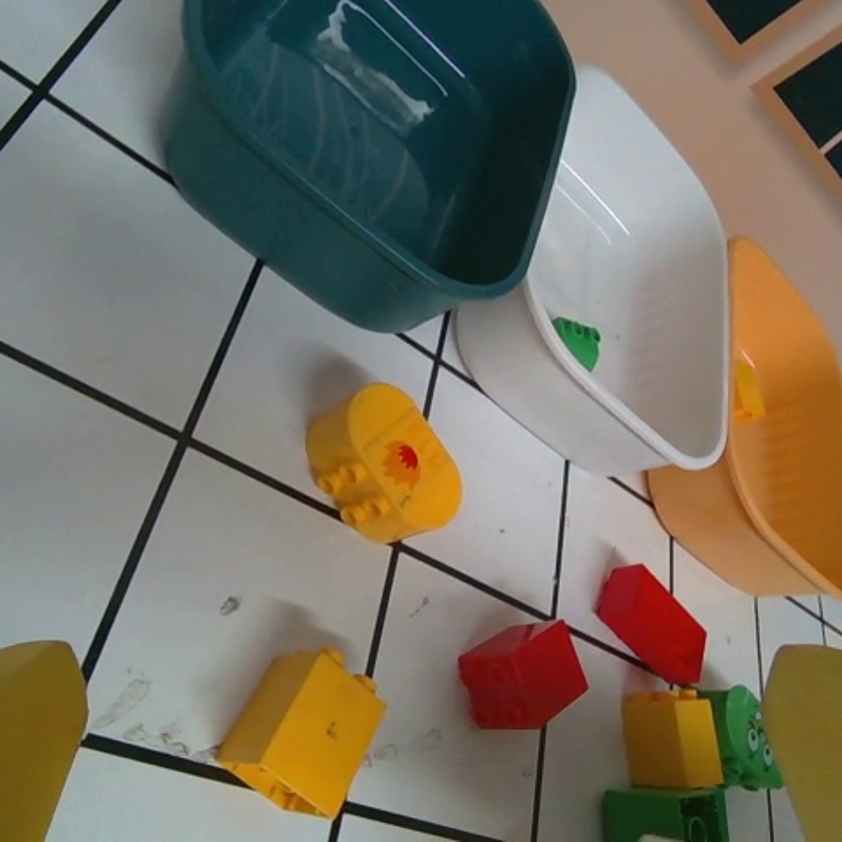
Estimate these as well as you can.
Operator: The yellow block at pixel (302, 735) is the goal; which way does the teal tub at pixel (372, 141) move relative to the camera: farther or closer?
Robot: closer
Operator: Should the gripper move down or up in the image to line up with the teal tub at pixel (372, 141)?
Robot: up
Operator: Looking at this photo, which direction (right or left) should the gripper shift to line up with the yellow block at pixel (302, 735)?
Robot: left
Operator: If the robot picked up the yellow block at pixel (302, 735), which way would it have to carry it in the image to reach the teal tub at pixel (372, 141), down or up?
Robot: up
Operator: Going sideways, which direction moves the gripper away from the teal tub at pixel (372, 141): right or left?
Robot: right
